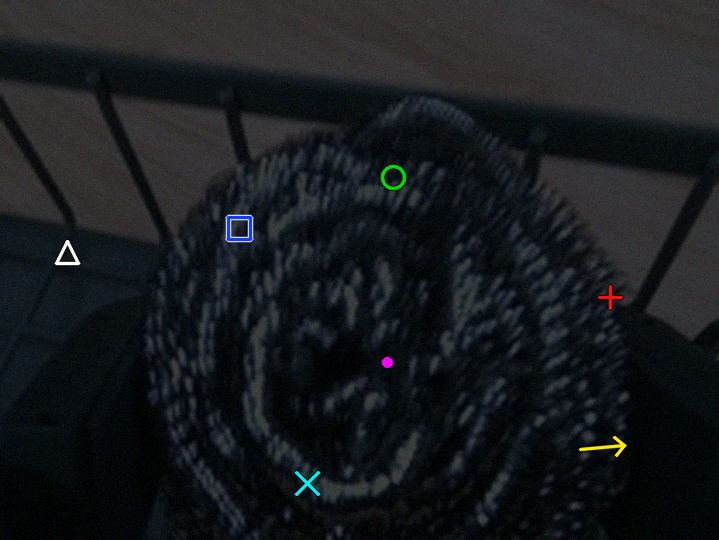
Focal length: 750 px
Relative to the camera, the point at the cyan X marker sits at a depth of 7.1 centimetres.
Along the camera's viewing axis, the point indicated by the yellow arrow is 8.0 centimetres out.
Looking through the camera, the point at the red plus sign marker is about 8.0 centimetres away.
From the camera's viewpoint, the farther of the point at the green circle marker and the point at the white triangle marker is the point at the white triangle marker.
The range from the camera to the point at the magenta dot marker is 7.3 centimetres.
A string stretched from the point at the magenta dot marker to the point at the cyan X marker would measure 1.4 centimetres.
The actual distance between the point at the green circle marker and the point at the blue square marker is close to 1.7 centimetres.
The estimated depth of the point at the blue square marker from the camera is 7.8 centimetres.
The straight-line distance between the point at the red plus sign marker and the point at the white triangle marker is 15.5 centimetres.
